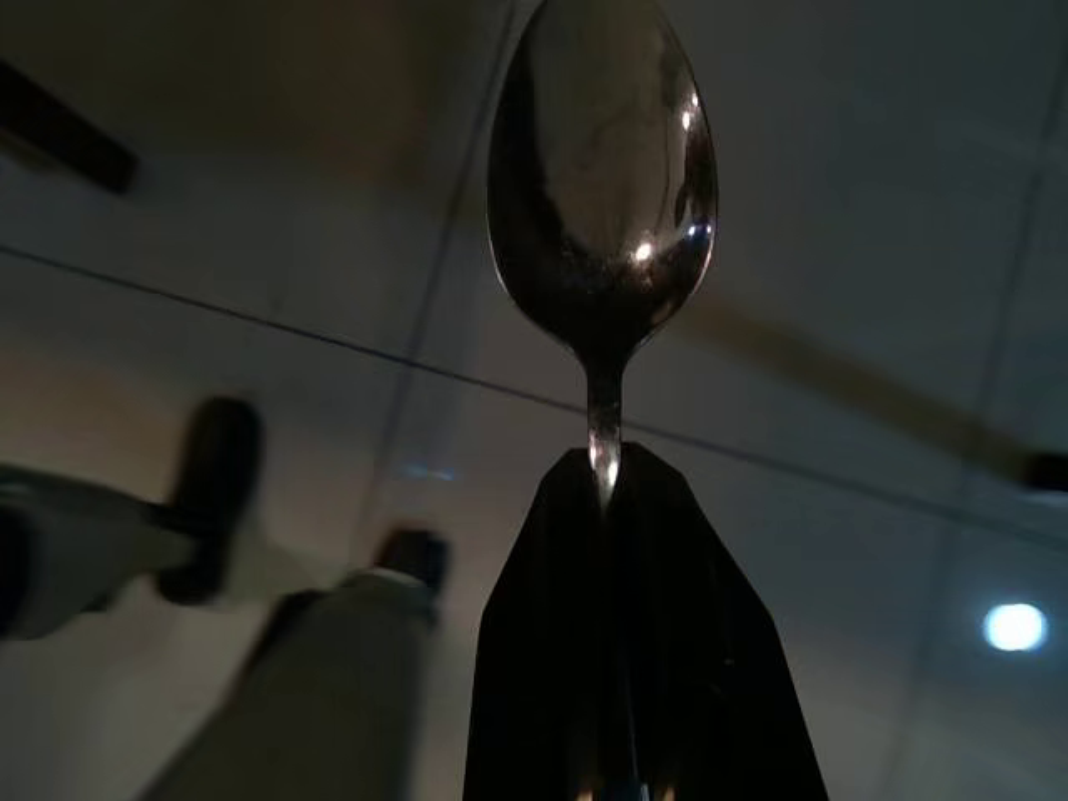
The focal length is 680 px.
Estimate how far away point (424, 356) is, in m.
0.649
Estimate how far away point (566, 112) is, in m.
0.107
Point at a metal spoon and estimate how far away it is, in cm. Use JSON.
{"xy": [603, 184], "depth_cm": 10.7}
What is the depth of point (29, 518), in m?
0.381
